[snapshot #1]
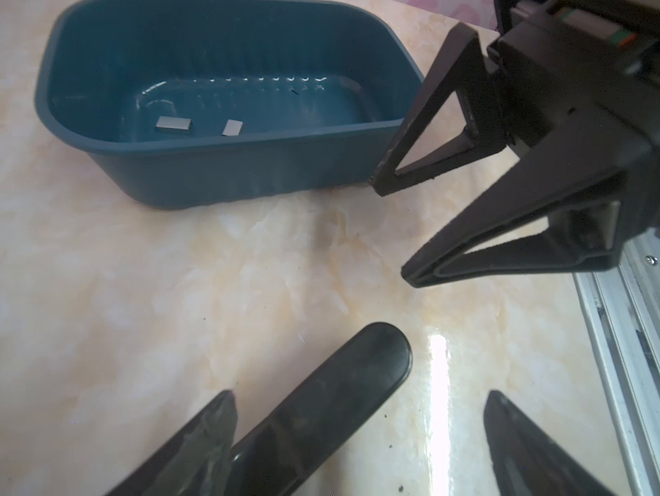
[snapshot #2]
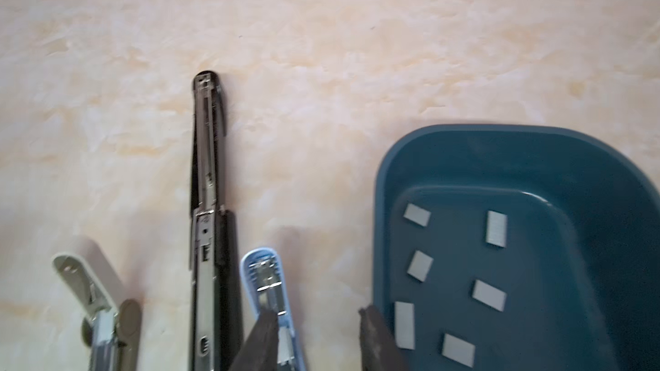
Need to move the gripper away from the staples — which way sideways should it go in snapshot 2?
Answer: Left
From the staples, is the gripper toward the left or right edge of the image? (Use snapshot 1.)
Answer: Right
